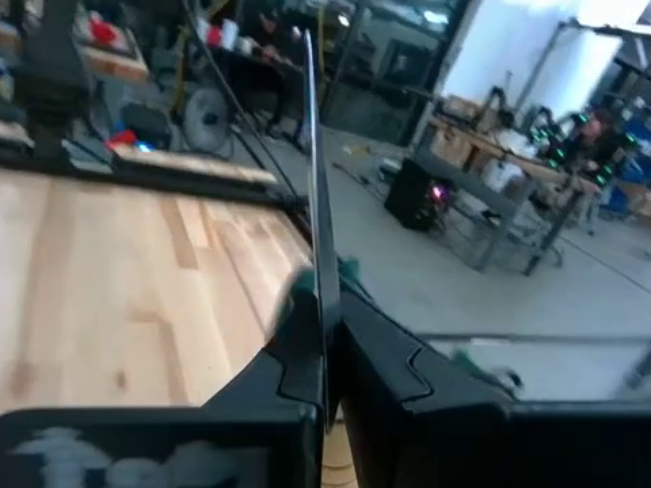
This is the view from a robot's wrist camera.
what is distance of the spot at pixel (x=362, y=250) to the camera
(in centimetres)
300.7 cm

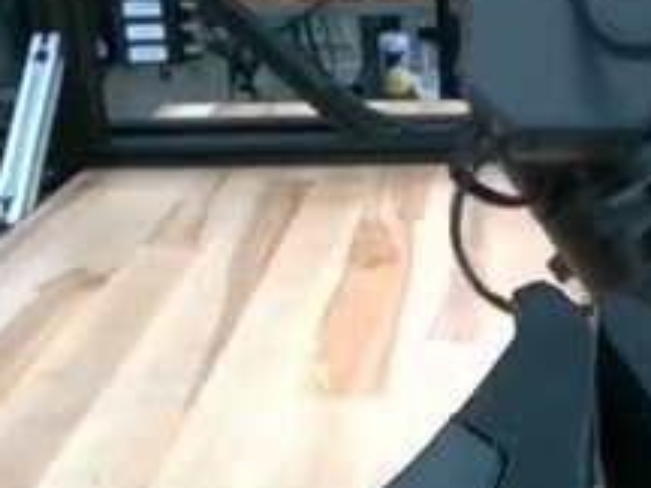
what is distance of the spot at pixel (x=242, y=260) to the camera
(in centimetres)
62.1 cm

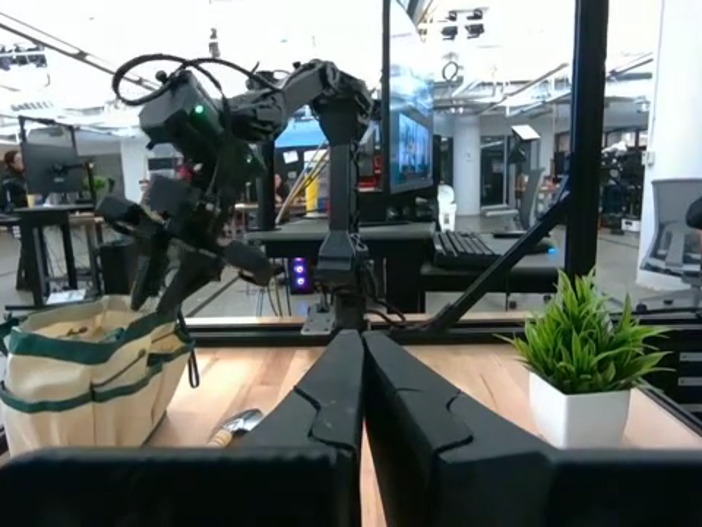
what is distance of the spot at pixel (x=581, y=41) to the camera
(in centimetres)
65.6 cm

